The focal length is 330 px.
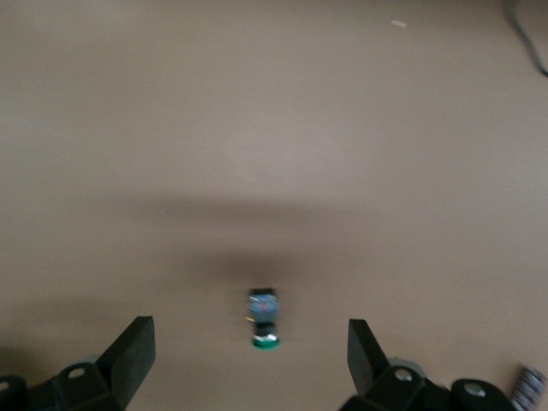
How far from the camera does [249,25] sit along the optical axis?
43.5 cm

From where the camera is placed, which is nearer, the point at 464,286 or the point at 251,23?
the point at 251,23

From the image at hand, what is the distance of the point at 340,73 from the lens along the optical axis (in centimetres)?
44.5

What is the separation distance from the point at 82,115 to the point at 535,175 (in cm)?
63.6

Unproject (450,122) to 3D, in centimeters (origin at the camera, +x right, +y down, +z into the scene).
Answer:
(24.2, -11.7, 45.6)

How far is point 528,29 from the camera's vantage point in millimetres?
446

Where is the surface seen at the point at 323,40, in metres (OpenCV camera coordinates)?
(0.063, -0.222, 0.440)

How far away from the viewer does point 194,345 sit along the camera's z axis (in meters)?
0.481

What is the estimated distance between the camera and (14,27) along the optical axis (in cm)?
42.8

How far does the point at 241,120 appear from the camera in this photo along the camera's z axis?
1.470ft

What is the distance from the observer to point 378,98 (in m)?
0.450

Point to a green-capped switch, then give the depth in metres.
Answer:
(265, 318), 0.450 metres

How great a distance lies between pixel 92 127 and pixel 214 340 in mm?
343

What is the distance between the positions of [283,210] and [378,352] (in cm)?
34.8

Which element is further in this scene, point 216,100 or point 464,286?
point 464,286

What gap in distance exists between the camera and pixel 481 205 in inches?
18.53

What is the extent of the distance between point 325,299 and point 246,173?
0.700ft
